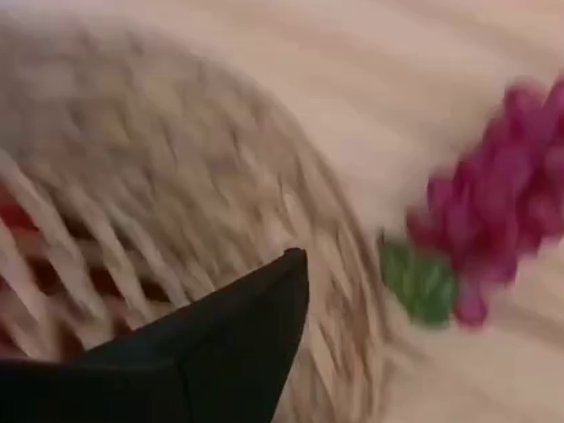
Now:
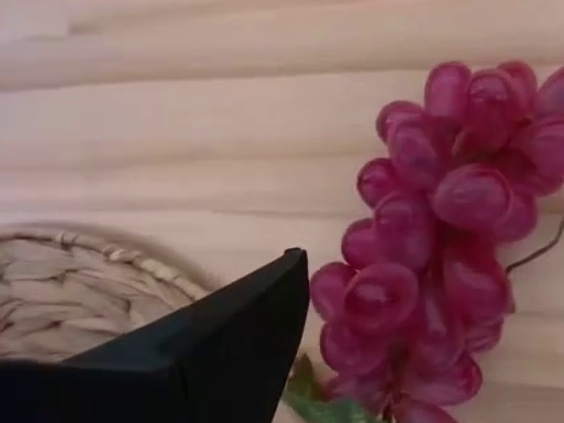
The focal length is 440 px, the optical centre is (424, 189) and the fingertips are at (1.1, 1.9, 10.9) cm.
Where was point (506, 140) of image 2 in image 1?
out of view
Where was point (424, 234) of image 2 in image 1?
[525, 179]
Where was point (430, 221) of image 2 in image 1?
[531, 171]
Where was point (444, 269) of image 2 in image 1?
[528, 203]
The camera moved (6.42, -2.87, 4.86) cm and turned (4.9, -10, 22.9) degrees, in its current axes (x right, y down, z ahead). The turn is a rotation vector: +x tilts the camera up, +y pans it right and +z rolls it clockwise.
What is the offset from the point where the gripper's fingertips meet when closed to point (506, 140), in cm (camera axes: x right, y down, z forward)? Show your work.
In image 1: out of view, so can't triangulate
Depth ≈ 12.0 cm
Right of the camera = (x − centre x) × depth ÷ focal length = (506 − 424) × 12.0 ÷ 440 = 2.2 cm
Down from the camera = (y − centre y) × depth ÷ focal length = (140 − 189) × 12.0 ÷ 440 = -1.3 cm
Offset = (right, down, depth) − fingertips = (2.2, -1.3, 12.0) − (1.1, 1.9, 10.9) = (1.1, -3.2, 1.1) cm
If I closed now, would that point be between the fingertips? no
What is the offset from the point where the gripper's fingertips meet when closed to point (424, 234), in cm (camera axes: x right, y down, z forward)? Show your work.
In image 1: (525, 179)
Lens distortion: small
Corrected for the turn = (525, 179) rotated by (-4.9, 10, -22.9) degrees = (603, 160)
Disparity in x = 603 − 424 = 179 px
Pixels from centre = 603 − 424 = 179 px
Depth = (focal length × move right − pixels from centre × move ahead) ÷ disparity = (440 × 6.42 − 179 × 4.86) ÷ 179 = (2824.8 − 869.94) ÷ 179 = 1954.86 ÷ 179 = 10.9 cm
Right of the camera = (x − centre x) × depth ÷ focal length = (424 − 424) × 10.9 ÷ 440 = 0.0 cm
Down from the camera = (y − centre y) × depth ÷ focal length = (234 − 189) × 10.9 ÷ 440 = 1.1 cm
Offset = (right, down, depth) − fingertips = (0.0, 1.1, 10.9) − (1.1, 1.9, 10.9) = (-1.1, -0.8, 0.0) cm
If I closed now, would that point be between the fingertips? yes
